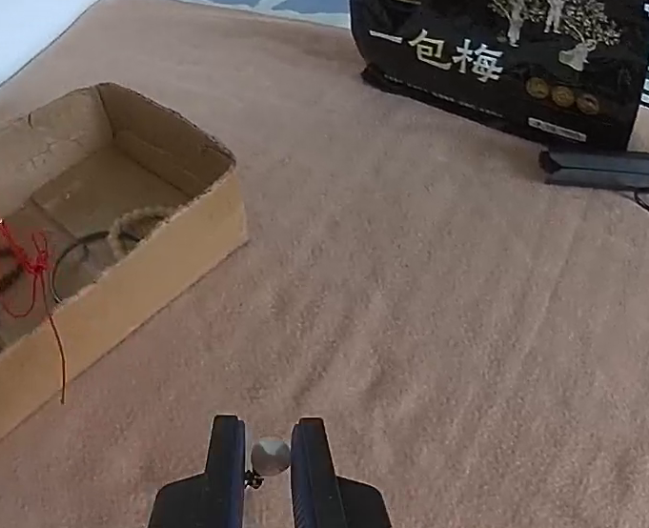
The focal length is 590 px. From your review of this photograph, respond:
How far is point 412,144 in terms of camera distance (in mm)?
432

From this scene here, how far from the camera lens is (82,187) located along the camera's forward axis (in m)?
0.399

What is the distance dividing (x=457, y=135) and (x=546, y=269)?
14.0 centimetres

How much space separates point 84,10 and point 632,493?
0.694 m

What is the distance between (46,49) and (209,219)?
40.2 cm

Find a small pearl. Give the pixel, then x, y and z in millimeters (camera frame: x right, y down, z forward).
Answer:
(270, 456), at (-11, 40, 117)

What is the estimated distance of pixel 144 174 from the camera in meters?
0.407

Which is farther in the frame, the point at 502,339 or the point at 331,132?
the point at 331,132

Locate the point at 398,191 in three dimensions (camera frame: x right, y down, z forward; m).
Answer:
(0.051, -0.050, 0.397)

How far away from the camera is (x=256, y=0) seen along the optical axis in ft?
2.142

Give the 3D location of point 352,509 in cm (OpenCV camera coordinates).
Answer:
(0.5, 4.1, 9.2)

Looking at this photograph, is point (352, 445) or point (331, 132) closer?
point (352, 445)

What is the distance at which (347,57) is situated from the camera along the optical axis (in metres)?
0.519

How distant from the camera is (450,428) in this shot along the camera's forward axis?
283mm

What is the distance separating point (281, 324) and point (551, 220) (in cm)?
19.6

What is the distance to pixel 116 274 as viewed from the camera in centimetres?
28.1

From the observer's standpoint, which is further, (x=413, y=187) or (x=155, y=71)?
(x=155, y=71)

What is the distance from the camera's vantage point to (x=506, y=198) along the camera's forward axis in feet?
1.288
